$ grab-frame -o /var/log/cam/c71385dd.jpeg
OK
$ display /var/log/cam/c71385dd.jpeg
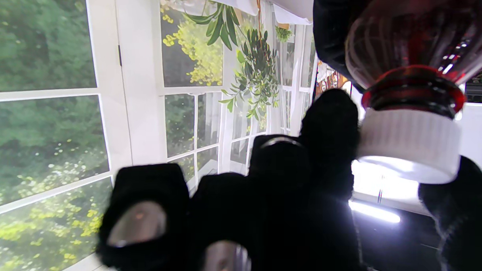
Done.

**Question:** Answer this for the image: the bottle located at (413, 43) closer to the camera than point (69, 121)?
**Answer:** yes

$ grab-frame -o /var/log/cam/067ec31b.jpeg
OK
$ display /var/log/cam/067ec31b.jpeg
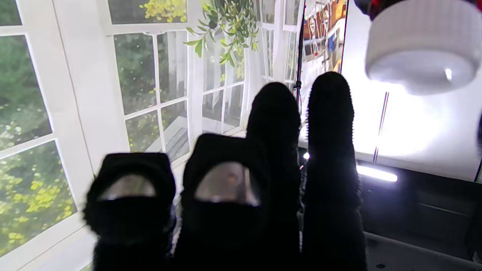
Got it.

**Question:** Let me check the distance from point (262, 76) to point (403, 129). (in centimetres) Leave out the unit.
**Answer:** 258.2

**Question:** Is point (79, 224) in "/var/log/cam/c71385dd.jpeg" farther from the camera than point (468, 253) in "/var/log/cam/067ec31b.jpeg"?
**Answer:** no

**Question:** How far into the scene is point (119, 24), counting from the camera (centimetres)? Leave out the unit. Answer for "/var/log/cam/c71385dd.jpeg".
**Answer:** 41.3

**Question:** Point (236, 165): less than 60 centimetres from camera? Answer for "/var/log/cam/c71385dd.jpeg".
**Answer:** no

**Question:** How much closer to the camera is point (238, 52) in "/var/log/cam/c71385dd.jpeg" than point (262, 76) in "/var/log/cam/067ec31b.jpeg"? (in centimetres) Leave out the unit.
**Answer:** 39.7

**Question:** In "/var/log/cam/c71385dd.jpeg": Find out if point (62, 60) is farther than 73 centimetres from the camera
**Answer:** no

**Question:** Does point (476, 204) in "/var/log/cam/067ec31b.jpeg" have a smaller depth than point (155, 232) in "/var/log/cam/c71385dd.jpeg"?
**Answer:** no

